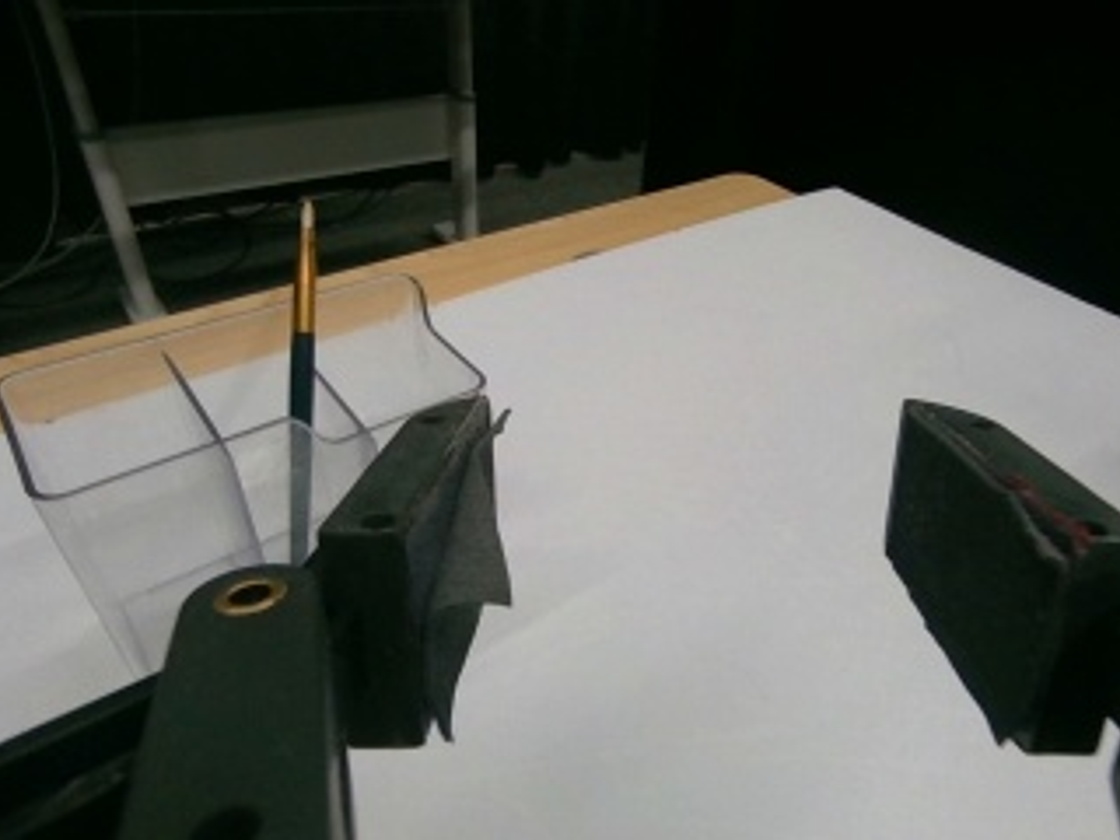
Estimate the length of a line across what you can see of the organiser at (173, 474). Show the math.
Actual span ≈ 13.5 cm
Edges: (53, 539), (428, 320)
Span in pixels = √((428 - 53)² + (539 - 320)²) = 434 px
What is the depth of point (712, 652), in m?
0.285
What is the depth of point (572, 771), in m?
0.244
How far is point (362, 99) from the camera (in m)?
1.928
